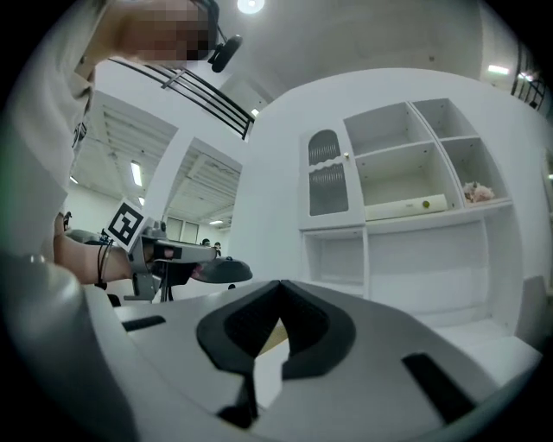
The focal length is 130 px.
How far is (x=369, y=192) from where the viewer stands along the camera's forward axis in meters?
0.646

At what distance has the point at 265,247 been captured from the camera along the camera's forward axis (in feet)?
3.569

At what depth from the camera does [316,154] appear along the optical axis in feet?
2.159

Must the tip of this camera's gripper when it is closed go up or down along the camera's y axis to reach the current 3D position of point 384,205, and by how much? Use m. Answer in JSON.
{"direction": "up", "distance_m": 0.102}

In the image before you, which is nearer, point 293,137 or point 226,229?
point 293,137

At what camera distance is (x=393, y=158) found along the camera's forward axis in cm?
45.4

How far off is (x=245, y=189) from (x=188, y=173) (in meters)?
1.664

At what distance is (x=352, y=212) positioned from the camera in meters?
0.467

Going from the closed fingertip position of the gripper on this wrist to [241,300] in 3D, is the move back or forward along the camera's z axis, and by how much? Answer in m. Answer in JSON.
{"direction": "back", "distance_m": 0.032}

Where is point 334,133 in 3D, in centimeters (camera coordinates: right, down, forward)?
(30.4, -46.6, 61.0)

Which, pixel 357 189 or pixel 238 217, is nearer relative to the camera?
pixel 357 189

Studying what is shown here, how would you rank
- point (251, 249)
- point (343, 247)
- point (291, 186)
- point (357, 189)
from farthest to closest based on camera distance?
point (251, 249) → point (291, 186) → point (343, 247) → point (357, 189)

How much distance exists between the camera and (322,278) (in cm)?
70.6

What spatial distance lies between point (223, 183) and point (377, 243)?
2941mm

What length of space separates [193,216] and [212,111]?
468.0 cm

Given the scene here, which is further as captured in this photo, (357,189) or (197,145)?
(197,145)

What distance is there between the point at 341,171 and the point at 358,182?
9.8 cm

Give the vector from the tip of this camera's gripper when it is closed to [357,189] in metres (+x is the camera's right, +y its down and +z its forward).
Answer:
(0.322, -0.170, 0.371)

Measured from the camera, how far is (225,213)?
15.153ft

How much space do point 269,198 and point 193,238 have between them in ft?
21.218

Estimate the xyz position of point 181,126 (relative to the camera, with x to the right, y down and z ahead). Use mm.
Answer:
(-1143, -1079, 1129)

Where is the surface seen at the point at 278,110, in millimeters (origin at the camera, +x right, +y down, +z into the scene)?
(-10, -1632, 1655)

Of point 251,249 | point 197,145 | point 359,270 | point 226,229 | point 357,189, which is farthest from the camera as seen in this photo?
point 226,229

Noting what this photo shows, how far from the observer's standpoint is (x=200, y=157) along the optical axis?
1795 millimetres

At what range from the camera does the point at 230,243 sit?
149.1 cm

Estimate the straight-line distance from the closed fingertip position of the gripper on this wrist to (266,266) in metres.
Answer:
0.989

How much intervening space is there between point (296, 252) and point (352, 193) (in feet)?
1.803
